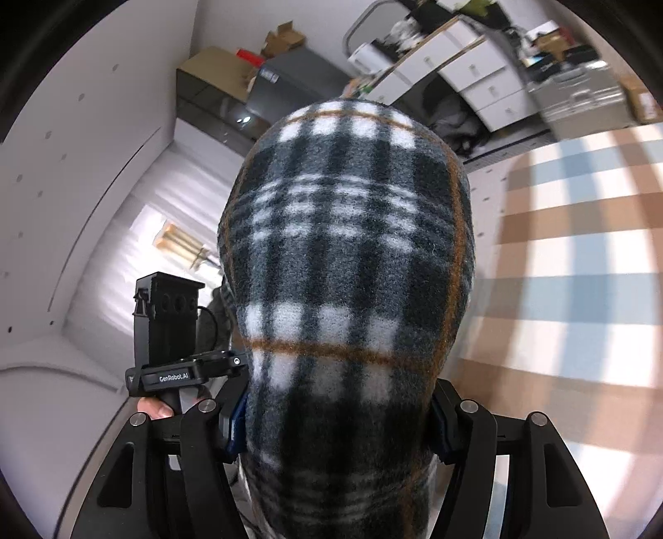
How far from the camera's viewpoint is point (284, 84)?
1215 mm

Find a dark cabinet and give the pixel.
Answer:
(216, 95)

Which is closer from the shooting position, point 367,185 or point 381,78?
point 367,185

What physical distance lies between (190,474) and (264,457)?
28 mm

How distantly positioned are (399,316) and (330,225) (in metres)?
0.031

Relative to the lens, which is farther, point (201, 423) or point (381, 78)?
point (381, 78)

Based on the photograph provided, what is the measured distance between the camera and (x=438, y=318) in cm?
7.3

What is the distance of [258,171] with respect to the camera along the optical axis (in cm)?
7.7

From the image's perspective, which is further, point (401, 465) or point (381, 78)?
point (381, 78)

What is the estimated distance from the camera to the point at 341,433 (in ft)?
0.218

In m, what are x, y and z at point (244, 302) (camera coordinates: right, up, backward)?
(-0.028, -0.005, -0.074)

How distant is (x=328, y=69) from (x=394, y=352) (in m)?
1.969

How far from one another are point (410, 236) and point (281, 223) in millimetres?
37

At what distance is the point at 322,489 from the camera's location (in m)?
0.065

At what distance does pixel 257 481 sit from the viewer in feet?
0.240

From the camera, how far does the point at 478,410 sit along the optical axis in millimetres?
73

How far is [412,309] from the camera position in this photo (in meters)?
0.070

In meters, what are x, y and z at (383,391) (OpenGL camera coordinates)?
(0.013, -0.030, -0.069)
